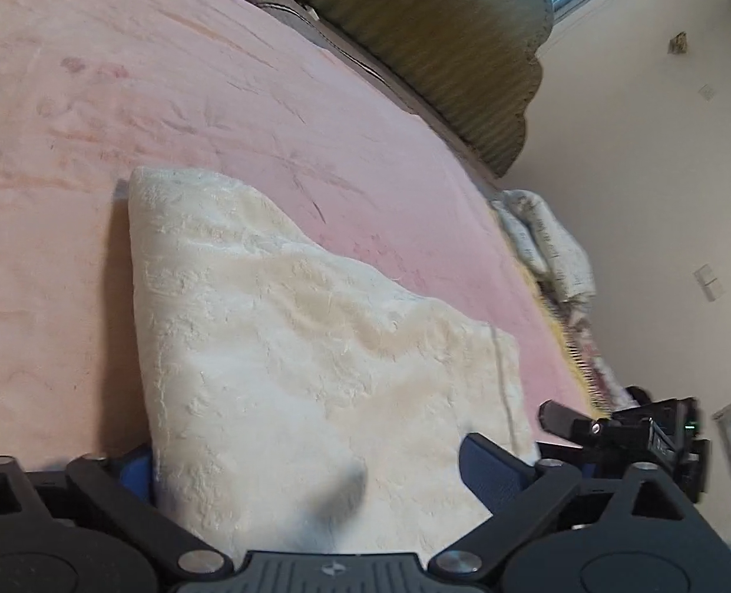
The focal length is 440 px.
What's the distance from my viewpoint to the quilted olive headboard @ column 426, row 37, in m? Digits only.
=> 1.48
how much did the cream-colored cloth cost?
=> can't tell from a photo
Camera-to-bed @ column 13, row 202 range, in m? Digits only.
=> 0.12
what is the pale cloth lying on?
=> it's on a bed with a pinkish cover.
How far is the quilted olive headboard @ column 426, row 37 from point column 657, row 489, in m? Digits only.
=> 1.76
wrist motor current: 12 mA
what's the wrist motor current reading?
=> 12 mA
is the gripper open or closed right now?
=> it's open, with its fingers spread apart.
